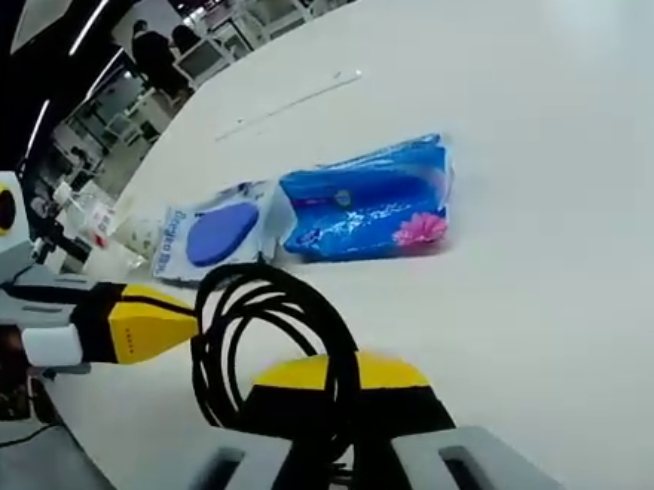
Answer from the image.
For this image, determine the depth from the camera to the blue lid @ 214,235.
32.6 cm

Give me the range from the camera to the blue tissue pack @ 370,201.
23.4 cm

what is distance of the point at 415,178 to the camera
21.3 cm

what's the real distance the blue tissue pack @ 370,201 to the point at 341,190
2.5 cm

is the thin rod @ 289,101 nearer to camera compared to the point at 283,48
Yes

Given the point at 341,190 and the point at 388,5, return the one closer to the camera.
The point at 341,190

